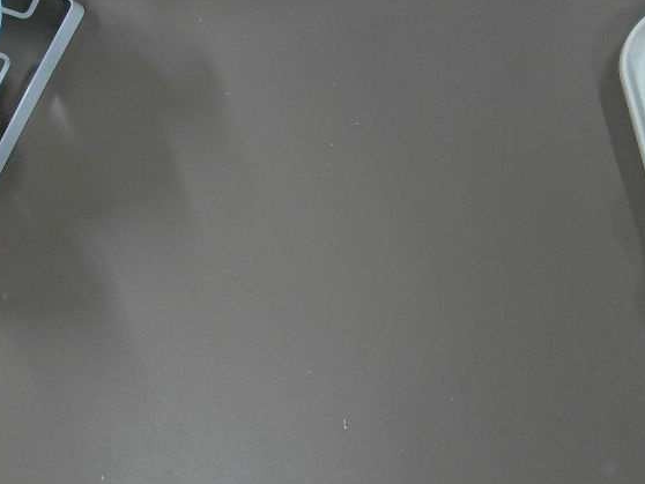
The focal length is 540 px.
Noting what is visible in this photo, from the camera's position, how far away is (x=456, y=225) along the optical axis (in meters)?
0.354

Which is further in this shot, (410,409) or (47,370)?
(47,370)

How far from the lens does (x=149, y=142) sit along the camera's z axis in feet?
1.217

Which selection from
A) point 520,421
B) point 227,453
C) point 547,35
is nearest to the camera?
point 547,35

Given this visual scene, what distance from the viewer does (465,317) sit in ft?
1.178

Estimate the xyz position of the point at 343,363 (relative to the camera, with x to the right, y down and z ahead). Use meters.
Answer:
(0.015, 0.084, 0.371)

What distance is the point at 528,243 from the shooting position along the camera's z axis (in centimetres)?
35.0

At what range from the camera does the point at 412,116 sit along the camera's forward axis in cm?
35.0

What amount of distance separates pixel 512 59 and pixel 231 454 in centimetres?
33.0

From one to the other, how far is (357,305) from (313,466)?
12.0 cm

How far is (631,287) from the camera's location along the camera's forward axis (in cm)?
34.6

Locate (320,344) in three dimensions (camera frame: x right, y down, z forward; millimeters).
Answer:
(-1, 71, 371)

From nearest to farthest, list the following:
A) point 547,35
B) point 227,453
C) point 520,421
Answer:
point 547,35 < point 520,421 < point 227,453

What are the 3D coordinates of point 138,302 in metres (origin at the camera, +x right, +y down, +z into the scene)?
(-0.131, 0.043, 0.383)

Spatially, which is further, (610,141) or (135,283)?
(135,283)

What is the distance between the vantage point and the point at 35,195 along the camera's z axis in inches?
15.10

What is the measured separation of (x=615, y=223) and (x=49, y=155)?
1.264 feet

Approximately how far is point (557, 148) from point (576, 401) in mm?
167

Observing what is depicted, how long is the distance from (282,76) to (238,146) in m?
0.055

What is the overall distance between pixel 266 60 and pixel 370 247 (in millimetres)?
143

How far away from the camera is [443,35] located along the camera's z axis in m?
0.344

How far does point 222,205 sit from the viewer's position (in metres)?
0.369

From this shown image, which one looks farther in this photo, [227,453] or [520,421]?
[227,453]
